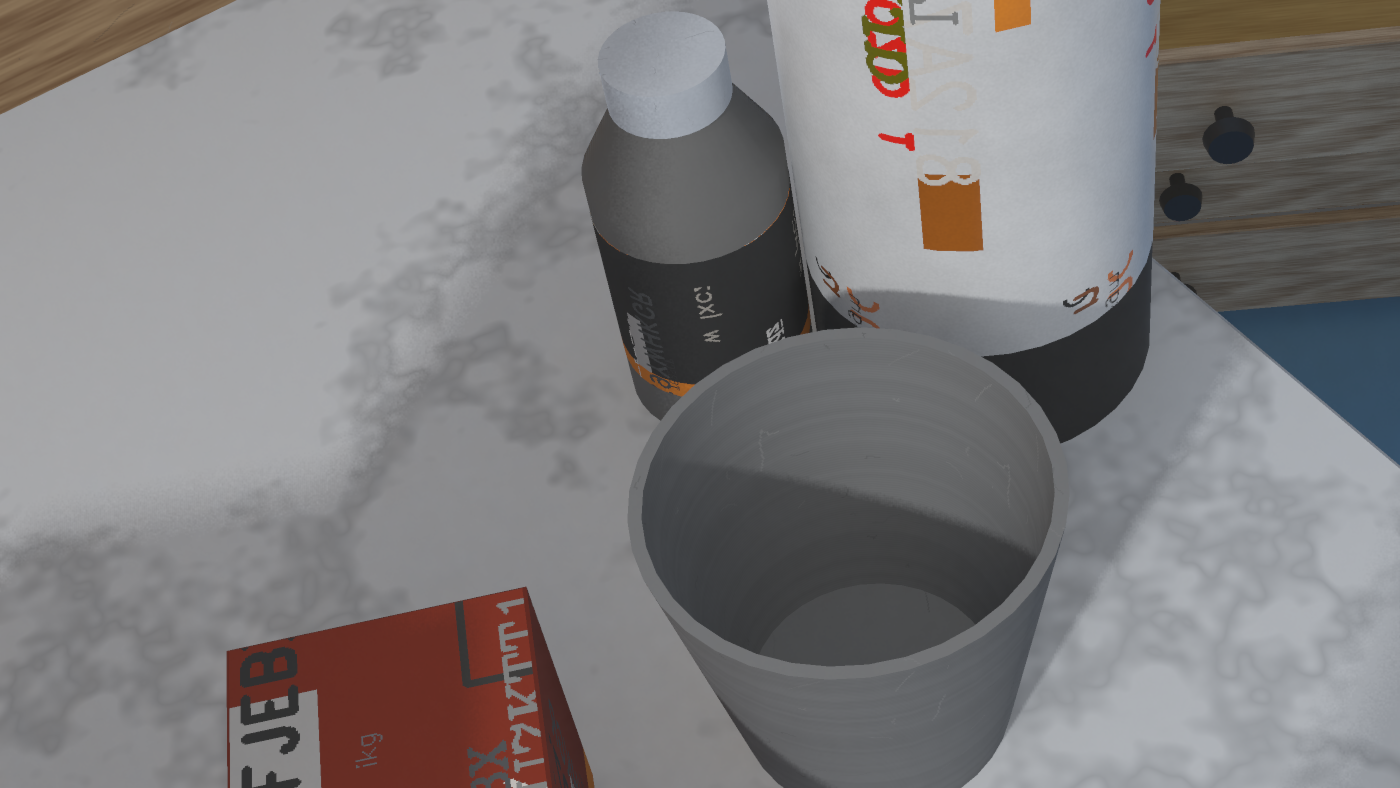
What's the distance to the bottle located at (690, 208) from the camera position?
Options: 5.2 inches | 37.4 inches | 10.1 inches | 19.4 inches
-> 19.4 inches
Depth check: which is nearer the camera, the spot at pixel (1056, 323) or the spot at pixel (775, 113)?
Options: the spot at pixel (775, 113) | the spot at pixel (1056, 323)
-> the spot at pixel (1056, 323)
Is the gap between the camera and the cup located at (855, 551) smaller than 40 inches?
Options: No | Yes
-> Yes
